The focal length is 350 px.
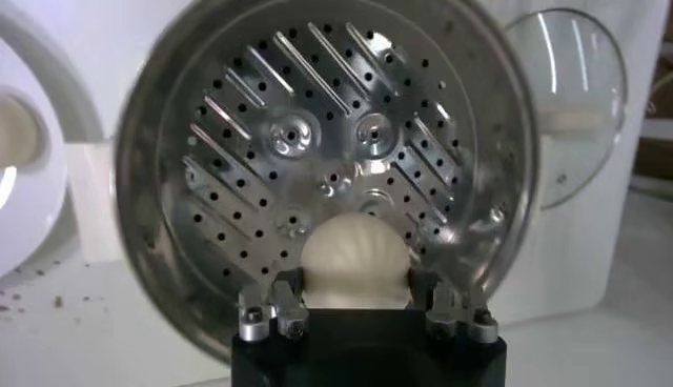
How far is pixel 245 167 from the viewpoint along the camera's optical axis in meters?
0.277

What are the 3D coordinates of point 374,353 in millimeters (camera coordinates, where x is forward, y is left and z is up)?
(134, -13, -62)

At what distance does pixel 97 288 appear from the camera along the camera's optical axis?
1.369 feet

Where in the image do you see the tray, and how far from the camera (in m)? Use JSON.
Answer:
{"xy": [317, 126], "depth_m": 0.285}

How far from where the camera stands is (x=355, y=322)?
15.7cm

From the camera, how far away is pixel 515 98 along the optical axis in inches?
9.92

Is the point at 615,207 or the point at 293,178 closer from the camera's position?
the point at 293,178

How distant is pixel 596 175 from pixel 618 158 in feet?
0.156

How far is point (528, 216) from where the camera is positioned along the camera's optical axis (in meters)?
0.274

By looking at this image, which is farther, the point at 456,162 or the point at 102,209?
the point at 456,162

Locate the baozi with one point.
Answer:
(354, 258)

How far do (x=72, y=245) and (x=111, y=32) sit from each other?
24.4 cm

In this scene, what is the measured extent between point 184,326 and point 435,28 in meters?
0.273

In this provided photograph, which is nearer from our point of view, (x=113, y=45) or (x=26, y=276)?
(x=113, y=45)

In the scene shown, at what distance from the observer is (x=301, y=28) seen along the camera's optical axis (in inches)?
10.24

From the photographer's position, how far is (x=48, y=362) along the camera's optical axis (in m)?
0.426

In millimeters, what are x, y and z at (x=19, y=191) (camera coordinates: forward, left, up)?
(361, 339, 3)

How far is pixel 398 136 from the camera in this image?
0.303 m

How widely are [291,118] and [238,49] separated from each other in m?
0.063
